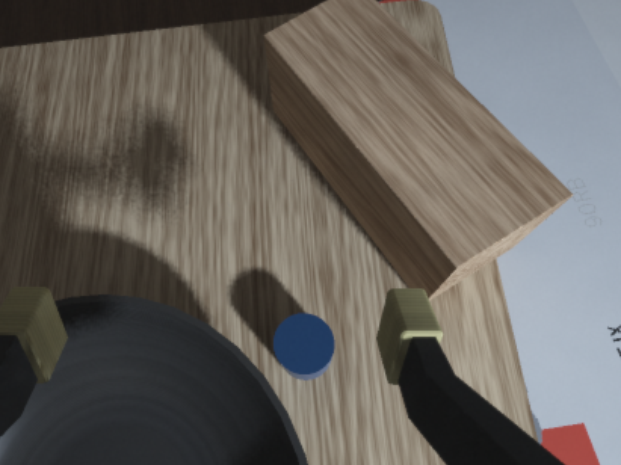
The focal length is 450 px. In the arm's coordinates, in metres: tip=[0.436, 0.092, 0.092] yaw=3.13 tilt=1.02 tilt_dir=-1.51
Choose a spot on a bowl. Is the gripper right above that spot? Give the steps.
Bowl: pixel (132, 443)
Going straight down, the gripper lands at: (263, 363)
Error right in the image: about -0.061 m
Error up in the image: about -0.036 m
Image right, in the arm's axes = (cos(yaw), sin(yaw)) = (cos(3.13), sin(3.13)) = (-1.000, 0.012)
Image up, in the arm's axes = (-sin(yaw), cos(yaw)) = (-0.012, -1.000)
Move = error right * image right + error up * image up = -0.061 * (-1.000, 0.012) + (-0.036) * (-0.012, -1.000) = (0.061, 0.035) m
Goal = tip + move = (0.436, 0.092) + (0.061, 0.035) = (0.497, 0.127) m
Distance to move = sqrt(0.061^2 + 0.035^2) = 0.070 m
Lined up (within 0.02 m)? 0.070 >= 0.02, so no
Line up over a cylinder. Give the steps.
Cylinder: pixel (304, 346)
Going straight down, the gripper lands at: (263, 363)
Error right in the image: about 0.020 m
Error up in the image: about 0.004 m
Image right, in the arm's axes = (cos(yaw), sin(yaw)) = (cos(3.13), sin(3.13)) = (-1.000, 0.012)
Image up, in the arm's axes = (-sin(yaw), cos(yaw)) = (-0.012, -1.000)
Move = error right * image right + error up * image up = 0.020 * (-1.000, 0.012) + 0.004 * (-0.012, -1.000) = (-0.020, -0.004) m
Goal = tip + move = (0.436, 0.092) + (-0.020, -0.004) = (0.416, 0.088) m
Distance to move = sqrt((-0.020)^2 + (-0.004)^2) = 0.02040 m
Lined up to begin with (within 0.02 m)? 0.02040 >= 0.02, so no
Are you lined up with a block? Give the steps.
Block: pixel (405, 142)
Going straight down, the gripper lands at: (263, 363)
Error right in the image: about 0.065 m
Error up in the image: about 0.083 m
Image right, in the arm's axes = (cos(yaw), sin(yaw)) = (cos(3.13), sin(3.13)) = (-1.000, 0.012)
Image up, in the arm's axes = (-sin(yaw), cos(yaw)) = (-0.012, -1.000)
Move = error right * image right + error up * image up = 0.065 * (-1.000, 0.012) + 0.083 * (-0.012, -1.000) = (-0.066, -0.082) m
Goal = tip + move = (0.436, 0.092) + (-0.066, -0.082) = (0.370, 0.010) m
Distance to move = sqrt((-0.066)^2 + (-0.082)^2) = 0.105 m
Lined up (within 0.02 m)? 0.105 >= 0.02, so no
